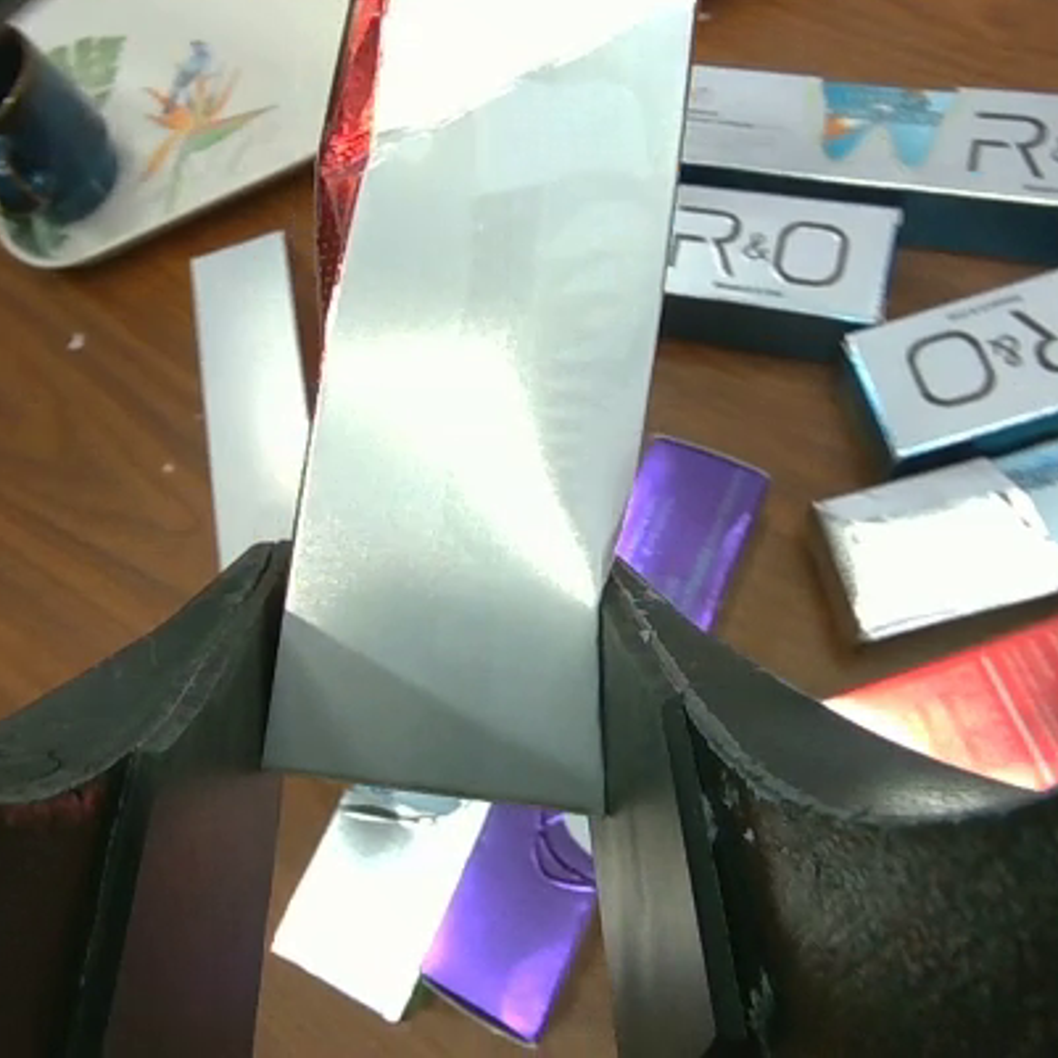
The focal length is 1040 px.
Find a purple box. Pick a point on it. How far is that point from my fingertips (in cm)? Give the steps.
Where the fingertips would meet: at (433, 566), depth: about 14.9 cm
Purple box: at (518, 914), depth: about 30.7 cm
Ahead = object depth - fingertip depth = 30.7 - 14.9 = 15.8 cm
Right of the fingertips: about 2.4 cm
Down from the fingertips: about 12.3 cm
Distance = sqrt(ahead^2 + right^2 + down^2) = sqrt(15.8^2 + 2.4^2 + 12.3^2) = 20.2 cm
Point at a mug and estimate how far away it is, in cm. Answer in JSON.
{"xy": [14, 122], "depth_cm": 44.2}
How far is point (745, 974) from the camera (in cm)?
6.8
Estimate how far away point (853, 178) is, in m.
0.373
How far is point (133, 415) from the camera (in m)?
0.465
